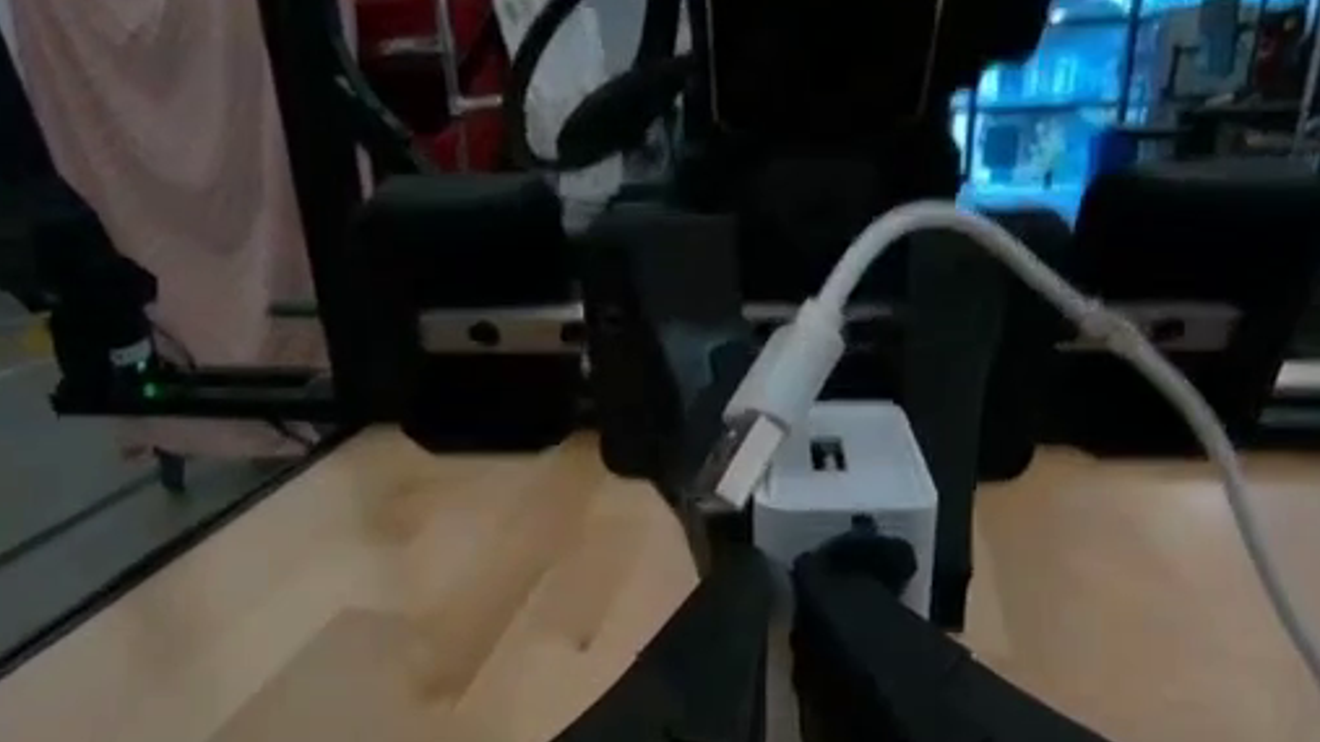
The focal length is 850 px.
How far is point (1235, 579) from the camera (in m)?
0.388
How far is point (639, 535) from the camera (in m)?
0.449
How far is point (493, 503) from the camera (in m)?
0.487
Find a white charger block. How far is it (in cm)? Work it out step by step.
Position in the image: (850, 469)
Endpoints: (757, 498), (936, 511)
Size in pixels = √((936 − 757)² + (511 − 498)²) = 179 px
Physical size ≈ 2.2 cm
Distance = focal length × physical size / size in pixels = 850 × 2.2 / 179 = 10.4 cm
